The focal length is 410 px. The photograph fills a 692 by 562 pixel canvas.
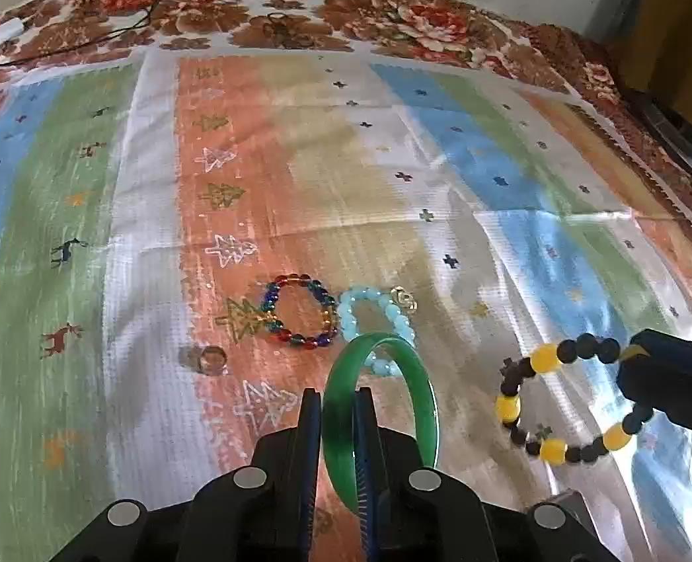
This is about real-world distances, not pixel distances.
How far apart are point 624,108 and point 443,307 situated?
1.019m

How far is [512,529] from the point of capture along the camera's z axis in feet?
0.205

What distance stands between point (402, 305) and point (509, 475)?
0.156 meters

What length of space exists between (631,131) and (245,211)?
3.337 ft

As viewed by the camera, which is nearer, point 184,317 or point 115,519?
point 115,519

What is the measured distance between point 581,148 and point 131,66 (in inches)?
31.24

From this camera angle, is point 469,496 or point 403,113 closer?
point 469,496

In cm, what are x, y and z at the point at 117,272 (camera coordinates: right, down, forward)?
(-17.8, -0.8, 28.2)

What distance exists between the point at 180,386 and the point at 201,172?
22.6cm

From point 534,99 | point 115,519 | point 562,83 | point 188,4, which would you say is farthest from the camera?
point 562,83

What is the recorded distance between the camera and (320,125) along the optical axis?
46.6 cm

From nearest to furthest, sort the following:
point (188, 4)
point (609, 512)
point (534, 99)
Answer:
1. point (609, 512)
2. point (188, 4)
3. point (534, 99)

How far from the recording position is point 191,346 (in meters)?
0.261

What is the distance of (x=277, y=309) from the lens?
0.982ft

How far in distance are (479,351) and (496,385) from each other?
32mm

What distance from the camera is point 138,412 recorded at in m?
0.221

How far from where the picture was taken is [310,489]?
0.255ft

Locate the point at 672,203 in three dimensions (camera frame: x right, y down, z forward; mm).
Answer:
(692, -176, 645)

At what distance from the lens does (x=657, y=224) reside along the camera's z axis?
1.818 feet

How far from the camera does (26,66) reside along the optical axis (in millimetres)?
473

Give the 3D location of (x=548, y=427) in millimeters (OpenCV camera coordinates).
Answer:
(157, 110, 270)

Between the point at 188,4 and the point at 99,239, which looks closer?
the point at 99,239

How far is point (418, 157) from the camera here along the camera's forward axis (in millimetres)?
466
